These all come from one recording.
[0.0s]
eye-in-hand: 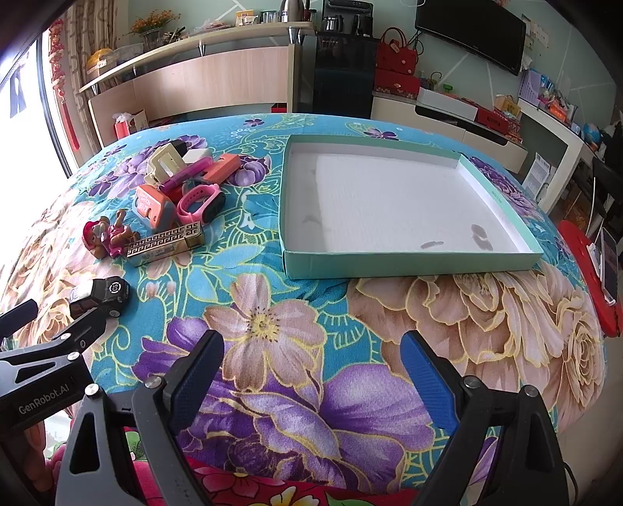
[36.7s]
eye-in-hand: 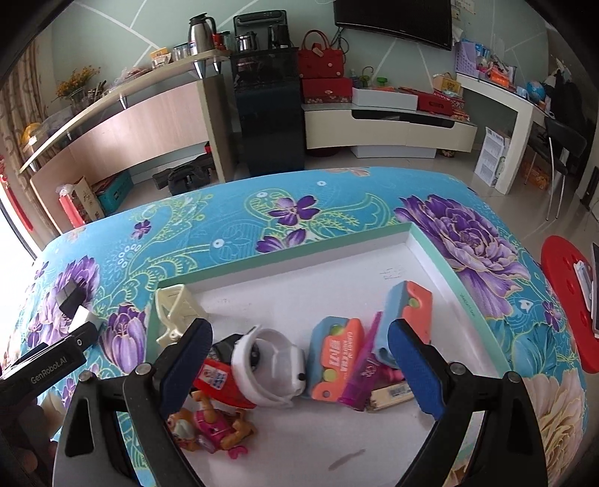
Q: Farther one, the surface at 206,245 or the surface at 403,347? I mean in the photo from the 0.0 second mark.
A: surface at 206,245
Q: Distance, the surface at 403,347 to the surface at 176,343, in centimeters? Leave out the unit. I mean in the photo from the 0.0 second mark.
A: 14.5
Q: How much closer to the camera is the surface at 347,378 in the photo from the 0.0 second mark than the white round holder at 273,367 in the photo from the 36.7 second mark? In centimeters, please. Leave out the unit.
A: 3.4
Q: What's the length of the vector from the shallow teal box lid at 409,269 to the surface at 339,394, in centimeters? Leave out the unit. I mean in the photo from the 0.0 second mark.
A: 10.9
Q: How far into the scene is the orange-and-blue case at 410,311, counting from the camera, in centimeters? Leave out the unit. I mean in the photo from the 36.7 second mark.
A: 15.0
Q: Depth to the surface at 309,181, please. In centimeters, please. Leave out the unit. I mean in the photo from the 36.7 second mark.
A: 34.1
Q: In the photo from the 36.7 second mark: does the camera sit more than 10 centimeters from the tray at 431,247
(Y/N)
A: Y.
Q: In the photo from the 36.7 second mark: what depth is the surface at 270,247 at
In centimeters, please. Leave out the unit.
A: 26.4
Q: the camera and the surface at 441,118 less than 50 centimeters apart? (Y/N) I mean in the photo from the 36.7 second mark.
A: N.
